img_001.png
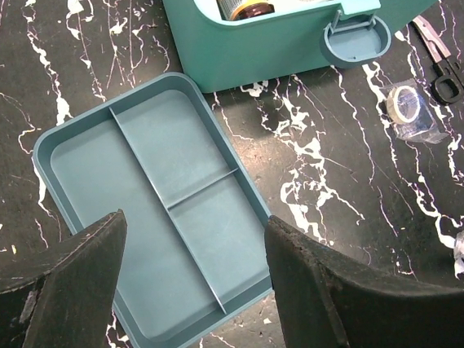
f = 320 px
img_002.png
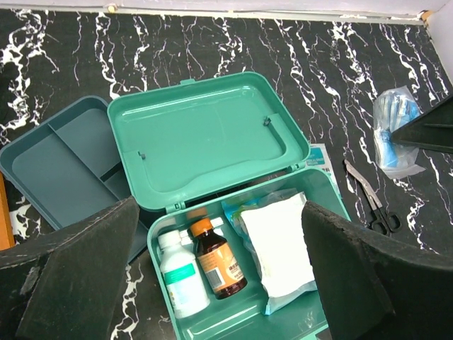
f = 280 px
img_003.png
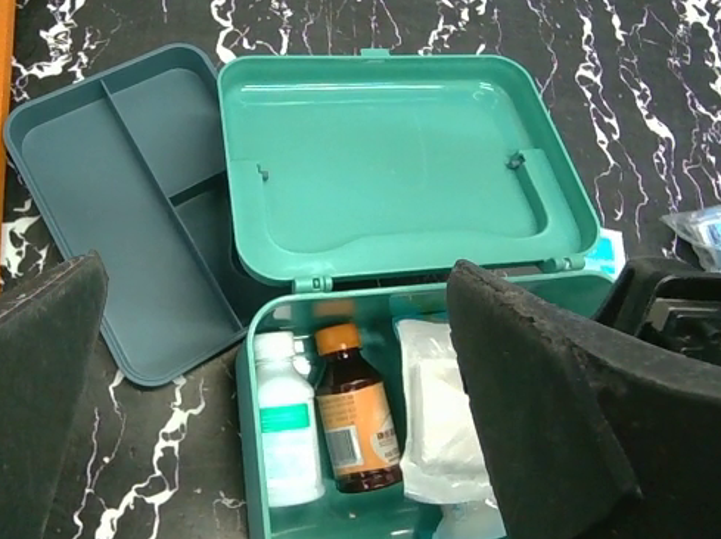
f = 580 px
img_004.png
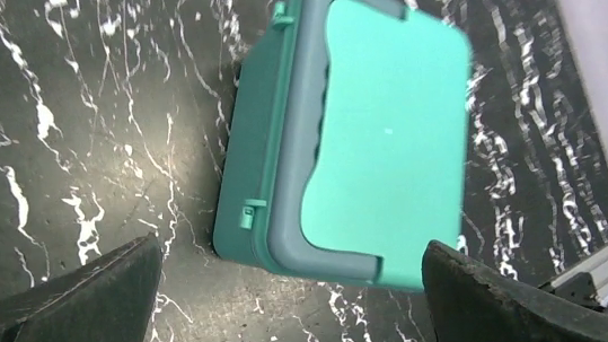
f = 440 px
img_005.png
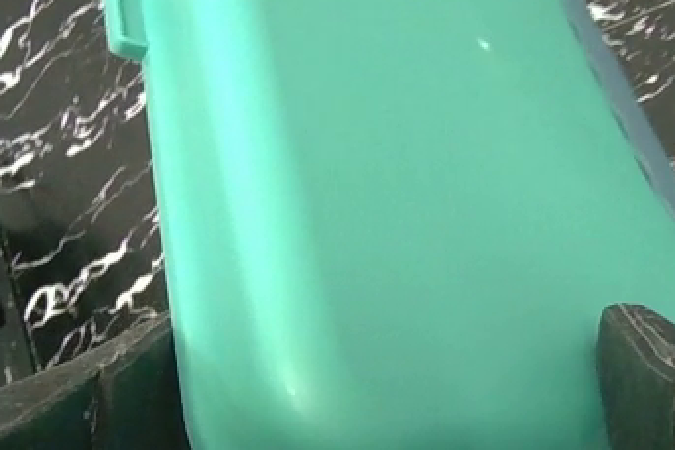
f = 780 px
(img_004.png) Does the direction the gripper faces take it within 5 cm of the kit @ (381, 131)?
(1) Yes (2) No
2
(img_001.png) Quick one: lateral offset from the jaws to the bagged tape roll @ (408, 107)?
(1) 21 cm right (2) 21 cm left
1
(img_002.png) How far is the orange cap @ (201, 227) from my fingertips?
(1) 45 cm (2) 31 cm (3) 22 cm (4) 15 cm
3
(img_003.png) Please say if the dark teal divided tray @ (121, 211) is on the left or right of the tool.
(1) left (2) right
1
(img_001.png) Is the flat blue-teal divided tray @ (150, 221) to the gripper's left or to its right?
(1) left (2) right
1
